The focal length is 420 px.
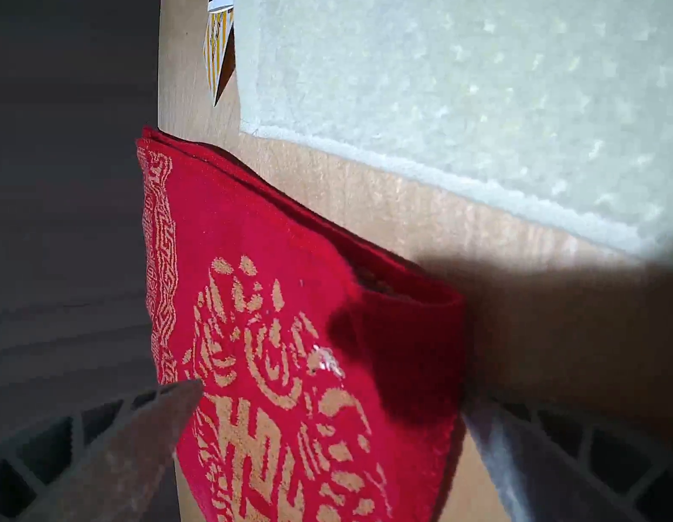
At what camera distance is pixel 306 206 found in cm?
16.7

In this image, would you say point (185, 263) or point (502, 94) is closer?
point (502, 94)

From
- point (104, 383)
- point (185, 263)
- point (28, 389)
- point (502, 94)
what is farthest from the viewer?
point (104, 383)

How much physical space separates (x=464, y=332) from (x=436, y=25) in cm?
7.8

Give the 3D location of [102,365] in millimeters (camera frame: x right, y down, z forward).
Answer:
(-555, 245, 931)

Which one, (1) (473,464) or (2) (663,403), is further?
(1) (473,464)

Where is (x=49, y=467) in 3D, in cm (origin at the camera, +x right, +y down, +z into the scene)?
(-5.5, 3.9, 7.0)

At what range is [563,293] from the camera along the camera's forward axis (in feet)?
0.290

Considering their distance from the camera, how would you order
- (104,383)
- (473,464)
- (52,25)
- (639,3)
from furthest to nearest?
(104,383), (52,25), (473,464), (639,3)

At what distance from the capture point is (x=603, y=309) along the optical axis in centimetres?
8.2

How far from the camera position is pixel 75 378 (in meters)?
0.904

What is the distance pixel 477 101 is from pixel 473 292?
0.048 metres

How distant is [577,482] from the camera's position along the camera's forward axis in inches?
2.52

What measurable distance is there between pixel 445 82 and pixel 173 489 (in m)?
1.455

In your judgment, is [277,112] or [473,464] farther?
[277,112]

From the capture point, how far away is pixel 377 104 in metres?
0.116

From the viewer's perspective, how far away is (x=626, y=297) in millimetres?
78

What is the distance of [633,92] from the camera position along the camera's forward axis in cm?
6.4

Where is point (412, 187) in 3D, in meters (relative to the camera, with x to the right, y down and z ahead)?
(0.022, -0.022, 0.121)

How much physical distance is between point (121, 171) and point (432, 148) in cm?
87.2

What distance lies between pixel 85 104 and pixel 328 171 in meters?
0.801

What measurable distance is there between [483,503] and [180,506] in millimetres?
532

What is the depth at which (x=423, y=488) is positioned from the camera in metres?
0.117
